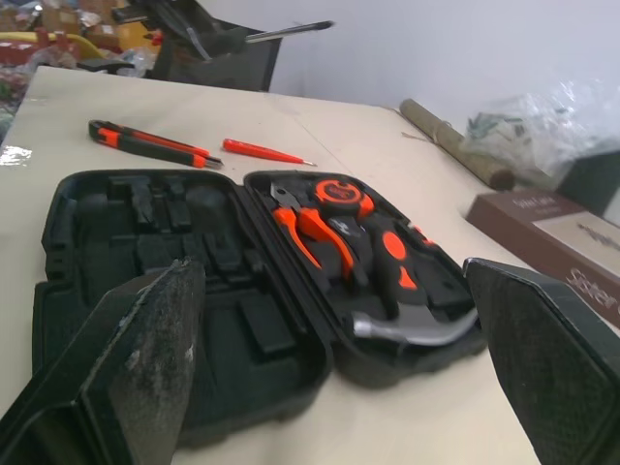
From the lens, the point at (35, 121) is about 43 cm away.
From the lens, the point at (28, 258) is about 26 cm away.
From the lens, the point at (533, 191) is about 52 cm away.
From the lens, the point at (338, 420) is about 21 cm away.
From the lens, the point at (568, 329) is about 6 cm away.
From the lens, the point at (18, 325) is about 22 cm away.
